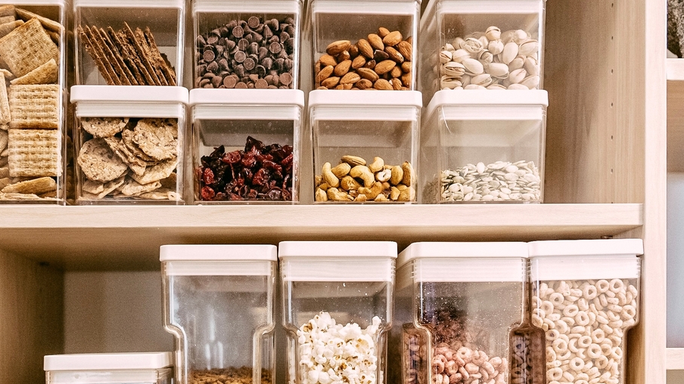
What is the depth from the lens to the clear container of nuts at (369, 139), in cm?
88.4
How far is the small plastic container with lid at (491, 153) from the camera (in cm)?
89.0
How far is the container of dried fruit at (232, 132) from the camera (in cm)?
87.0
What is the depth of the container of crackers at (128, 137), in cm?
85.0
